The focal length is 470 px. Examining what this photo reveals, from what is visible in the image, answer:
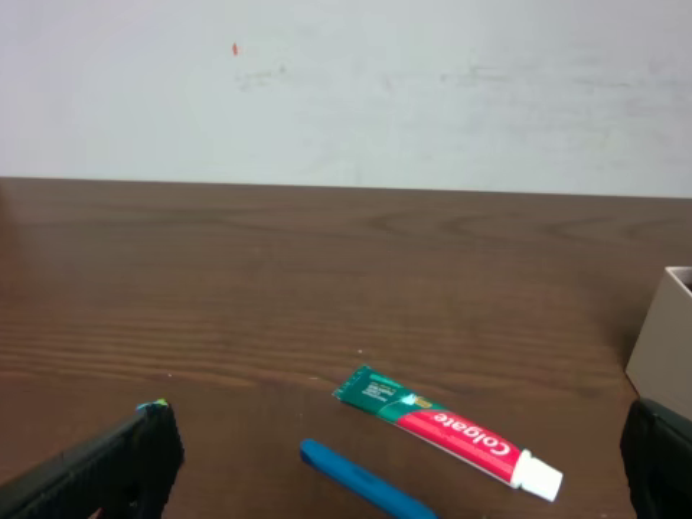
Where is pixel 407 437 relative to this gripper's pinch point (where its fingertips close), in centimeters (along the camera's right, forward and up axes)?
(3.0, 19.2, -7.6)

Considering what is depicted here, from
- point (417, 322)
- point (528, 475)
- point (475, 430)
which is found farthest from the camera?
point (417, 322)

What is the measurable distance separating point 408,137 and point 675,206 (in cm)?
34.9

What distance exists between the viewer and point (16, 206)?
0.598 m

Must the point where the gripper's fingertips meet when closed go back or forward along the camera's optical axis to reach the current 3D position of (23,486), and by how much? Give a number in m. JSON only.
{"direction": "back", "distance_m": 0.025}

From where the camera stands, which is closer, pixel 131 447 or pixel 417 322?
pixel 131 447

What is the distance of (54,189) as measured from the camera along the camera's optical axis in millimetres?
639

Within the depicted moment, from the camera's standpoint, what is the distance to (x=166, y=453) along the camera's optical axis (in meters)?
0.093

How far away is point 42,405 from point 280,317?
6.62 inches

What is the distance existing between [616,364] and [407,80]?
378 mm

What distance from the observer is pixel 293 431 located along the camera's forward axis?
0.974 feet

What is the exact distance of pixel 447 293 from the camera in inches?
16.34

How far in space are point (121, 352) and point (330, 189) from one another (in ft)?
1.098

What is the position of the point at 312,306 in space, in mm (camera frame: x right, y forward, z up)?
(-28, 406, -40)

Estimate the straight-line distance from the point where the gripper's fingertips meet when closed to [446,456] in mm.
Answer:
204

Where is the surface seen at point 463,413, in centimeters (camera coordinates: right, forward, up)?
(7.7, 30.1, -10.1)

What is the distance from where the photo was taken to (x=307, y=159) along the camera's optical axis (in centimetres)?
60.9

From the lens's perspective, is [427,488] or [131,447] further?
[427,488]

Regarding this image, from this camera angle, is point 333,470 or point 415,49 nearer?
point 333,470

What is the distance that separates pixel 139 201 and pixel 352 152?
27.0 cm

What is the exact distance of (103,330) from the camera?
0.390 m

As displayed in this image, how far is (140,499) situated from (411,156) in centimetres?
54.5

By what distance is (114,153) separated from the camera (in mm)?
637

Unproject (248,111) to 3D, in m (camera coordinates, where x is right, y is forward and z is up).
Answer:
(-0.117, 0.585, 0.180)

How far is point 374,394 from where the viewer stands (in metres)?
0.305

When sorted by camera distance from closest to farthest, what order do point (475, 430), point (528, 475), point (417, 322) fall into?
point (528, 475)
point (475, 430)
point (417, 322)

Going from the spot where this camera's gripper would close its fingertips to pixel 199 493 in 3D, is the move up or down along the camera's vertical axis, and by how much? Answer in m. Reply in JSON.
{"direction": "down", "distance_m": 0.095}
